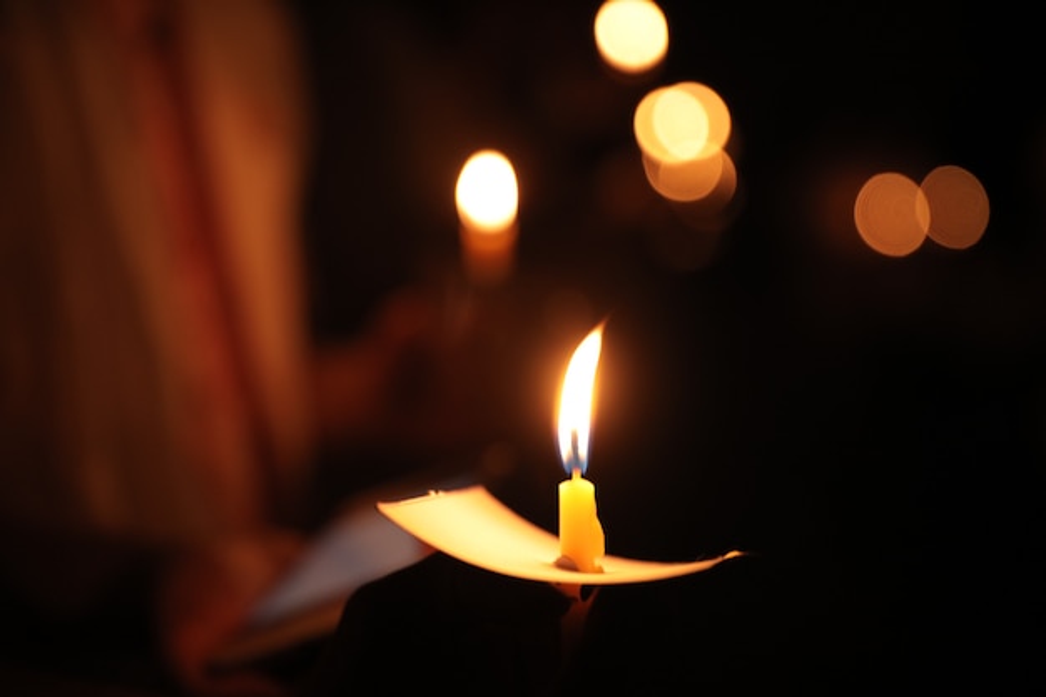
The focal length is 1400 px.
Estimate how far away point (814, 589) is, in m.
0.446
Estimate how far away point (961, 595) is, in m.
0.458
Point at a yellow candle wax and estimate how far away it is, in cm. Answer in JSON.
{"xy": [580, 525], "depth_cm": 36.6}
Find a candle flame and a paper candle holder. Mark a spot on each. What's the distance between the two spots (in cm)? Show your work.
Candle flame: pixel (578, 401), depth ≈ 40.9 cm
Paper candle holder: pixel (515, 542), depth ≈ 38.7 cm
Gap across the image ≈ 4.2 cm
Depth gap = 40.9 − 38.7 = 2.2 cm
Total distance = √(gap across the image² + depth gap²) = √(4.2² + 2.2²) = 4.7 cm
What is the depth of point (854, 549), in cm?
47.4
